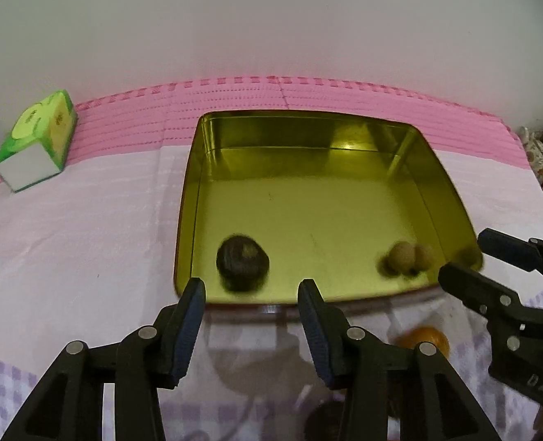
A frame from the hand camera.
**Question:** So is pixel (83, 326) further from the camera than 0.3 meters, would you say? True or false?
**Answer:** false

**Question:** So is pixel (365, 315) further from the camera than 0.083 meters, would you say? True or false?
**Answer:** true

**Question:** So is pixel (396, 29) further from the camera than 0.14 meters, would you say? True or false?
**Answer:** true

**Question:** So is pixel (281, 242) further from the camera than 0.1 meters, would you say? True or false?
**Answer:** true

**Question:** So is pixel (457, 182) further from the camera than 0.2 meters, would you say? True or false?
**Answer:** true

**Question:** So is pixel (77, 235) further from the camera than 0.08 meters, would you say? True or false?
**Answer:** true

